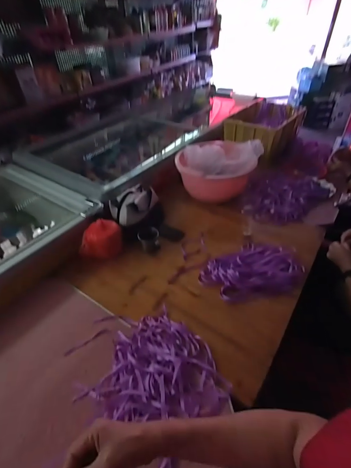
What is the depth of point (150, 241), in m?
1.034
